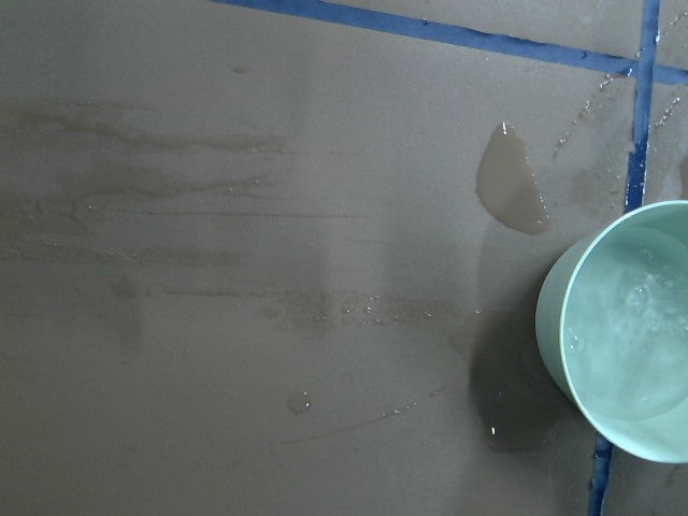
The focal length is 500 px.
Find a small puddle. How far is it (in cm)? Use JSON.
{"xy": [511, 194], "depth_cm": 26.7}
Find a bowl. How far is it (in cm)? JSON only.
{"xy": [559, 324], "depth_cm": 22.7}
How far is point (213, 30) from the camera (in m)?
0.25
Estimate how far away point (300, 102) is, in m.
0.25
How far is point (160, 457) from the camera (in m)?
0.24
